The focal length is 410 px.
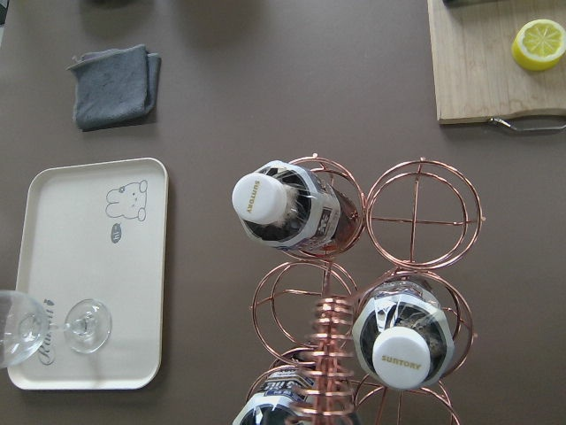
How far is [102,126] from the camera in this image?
0.583 meters

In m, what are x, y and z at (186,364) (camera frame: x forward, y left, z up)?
(0.490, 0.116, -0.178)

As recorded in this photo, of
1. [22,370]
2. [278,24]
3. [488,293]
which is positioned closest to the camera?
[488,293]

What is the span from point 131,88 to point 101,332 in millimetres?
340

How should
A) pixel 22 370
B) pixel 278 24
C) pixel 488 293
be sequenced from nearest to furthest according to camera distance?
pixel 488 293 → pixel 22 370 → pixel 278 24

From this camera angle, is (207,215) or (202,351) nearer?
(202,351)

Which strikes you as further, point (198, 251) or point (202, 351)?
point (198, 251)

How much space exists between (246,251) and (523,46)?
16.83 inches

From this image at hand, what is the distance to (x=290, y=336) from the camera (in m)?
0.482

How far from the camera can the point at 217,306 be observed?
1.654 feet

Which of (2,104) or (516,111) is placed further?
(2,104)

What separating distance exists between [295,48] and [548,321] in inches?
18.54

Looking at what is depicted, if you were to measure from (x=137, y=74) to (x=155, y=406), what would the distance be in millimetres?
449

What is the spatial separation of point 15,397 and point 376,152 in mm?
542

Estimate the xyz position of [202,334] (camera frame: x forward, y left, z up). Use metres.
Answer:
(0.498, 0.098, -0.144)

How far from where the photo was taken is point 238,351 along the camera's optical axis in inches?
19.22

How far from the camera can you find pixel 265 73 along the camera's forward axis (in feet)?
1.901

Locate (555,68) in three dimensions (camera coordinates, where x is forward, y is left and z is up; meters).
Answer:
(0.514, -0.343, 0.184)

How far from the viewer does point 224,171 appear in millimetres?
548

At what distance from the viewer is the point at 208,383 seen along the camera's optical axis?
0.482 metres

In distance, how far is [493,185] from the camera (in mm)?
501

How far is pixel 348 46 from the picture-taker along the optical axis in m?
0.575

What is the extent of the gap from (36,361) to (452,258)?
20.57 inches
